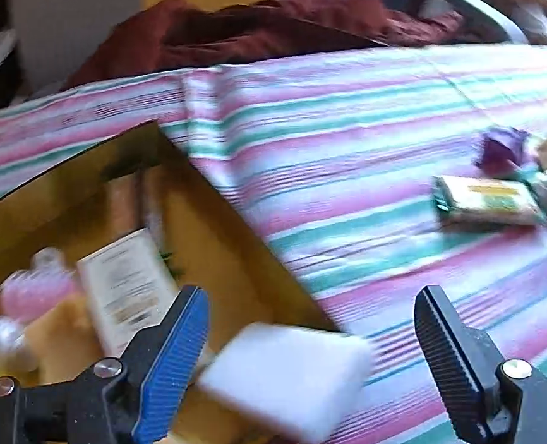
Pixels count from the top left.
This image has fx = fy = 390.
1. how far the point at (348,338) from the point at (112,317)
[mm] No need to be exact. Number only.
136
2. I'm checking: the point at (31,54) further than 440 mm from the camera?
yes
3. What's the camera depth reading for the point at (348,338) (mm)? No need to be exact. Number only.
185
